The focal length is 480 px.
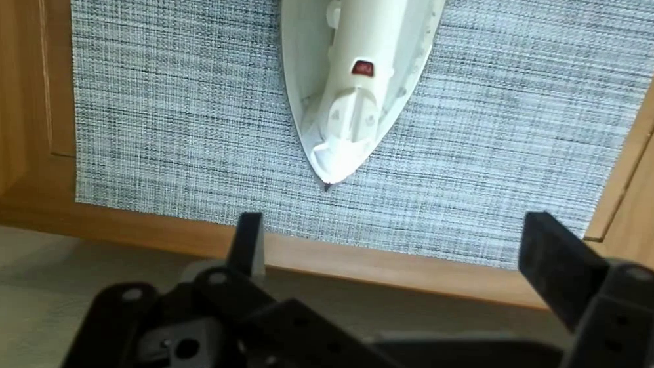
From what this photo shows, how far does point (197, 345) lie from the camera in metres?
0.114

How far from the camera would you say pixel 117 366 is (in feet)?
0.280

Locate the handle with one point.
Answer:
(375, 5)

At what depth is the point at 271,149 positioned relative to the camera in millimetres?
399

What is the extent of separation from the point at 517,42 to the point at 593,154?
0.116 meters

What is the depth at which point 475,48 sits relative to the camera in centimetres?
36.5

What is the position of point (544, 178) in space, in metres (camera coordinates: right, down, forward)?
(0.180, -0.005, 0.409)

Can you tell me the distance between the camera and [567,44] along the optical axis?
36.4 centimetres

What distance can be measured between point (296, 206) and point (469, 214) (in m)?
0.149

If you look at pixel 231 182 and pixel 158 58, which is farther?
pixel 231 182

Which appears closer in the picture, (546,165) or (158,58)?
(158,58)

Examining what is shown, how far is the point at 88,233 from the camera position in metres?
0.435

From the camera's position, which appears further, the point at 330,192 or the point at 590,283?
the point at 330,192

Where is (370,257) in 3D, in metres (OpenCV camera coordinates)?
(0.039, 0.067, 0.441)

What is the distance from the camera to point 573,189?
41.2 centimetres

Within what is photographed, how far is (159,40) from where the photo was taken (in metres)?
0.364

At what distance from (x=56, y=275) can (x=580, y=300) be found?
1.577 ft

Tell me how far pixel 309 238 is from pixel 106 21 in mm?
244

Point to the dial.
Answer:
[350, 117]
